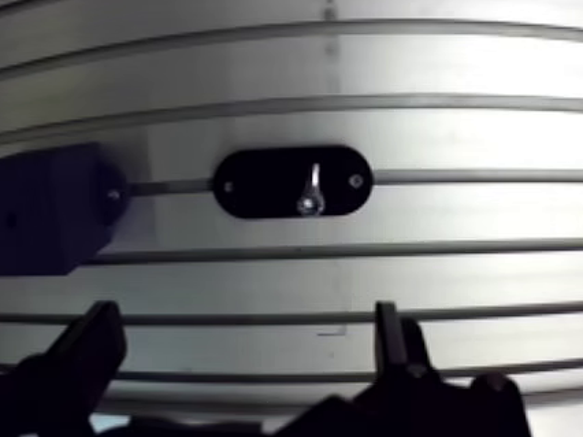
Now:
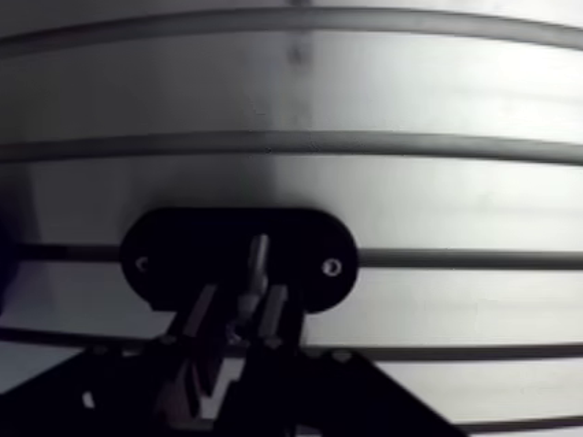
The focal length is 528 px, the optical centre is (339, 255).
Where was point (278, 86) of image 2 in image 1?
[319, 69]
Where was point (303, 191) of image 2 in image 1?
[335, 135]
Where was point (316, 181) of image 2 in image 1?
[344, 128]
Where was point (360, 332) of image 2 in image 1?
[376, 232]
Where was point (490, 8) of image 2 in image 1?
[446, 14]
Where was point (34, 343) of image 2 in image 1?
[135, 265]
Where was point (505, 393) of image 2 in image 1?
[488, 282]
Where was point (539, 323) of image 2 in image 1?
[504, 224]
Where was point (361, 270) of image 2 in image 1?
[374, 187]
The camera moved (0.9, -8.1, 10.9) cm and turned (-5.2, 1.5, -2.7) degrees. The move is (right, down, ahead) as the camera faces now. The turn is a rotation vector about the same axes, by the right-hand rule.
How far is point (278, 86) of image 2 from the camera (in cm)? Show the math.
Match in image 1: (319, 69)
Lens distortion: too large to triangulate
Depth ≈ 19.7 cm
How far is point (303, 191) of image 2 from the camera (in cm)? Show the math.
Match in image 1: (335, 135)
Lens distortion: small
With the camera's turn undone = (335, 135) rotated by (5.2, -1.5, 2.7) degrees = (328, 83)
Shift in y = 83 - 191 = -108 px
Pixels from centre = 83 - 255 = -172 px
Depth = (focal length × move down - pixels from centre × move ahead) / shift = (528 × (-8.1) - (-172) × 10.9) / (-108) = (-4276.8 - (-1874.8)) / (-108) = -2402 / (-108) = 22.2 cm
